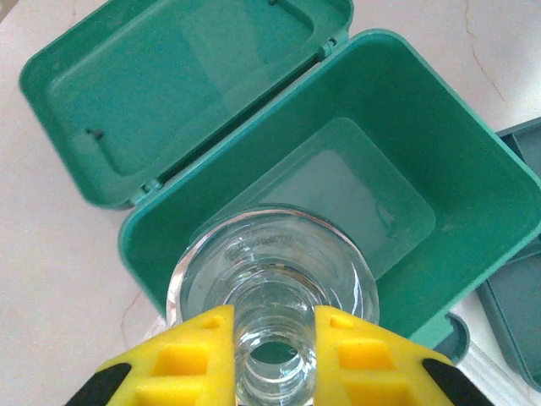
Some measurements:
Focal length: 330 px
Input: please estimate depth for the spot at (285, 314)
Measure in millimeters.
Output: 90mm
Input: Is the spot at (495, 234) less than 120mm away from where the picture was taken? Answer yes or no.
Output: no
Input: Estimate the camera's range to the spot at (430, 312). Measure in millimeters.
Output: 187mm
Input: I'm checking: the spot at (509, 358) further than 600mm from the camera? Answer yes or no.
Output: no
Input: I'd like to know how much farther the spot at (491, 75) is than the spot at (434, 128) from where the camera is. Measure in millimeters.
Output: 98mm
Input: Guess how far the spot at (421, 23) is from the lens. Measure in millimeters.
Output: 336mm
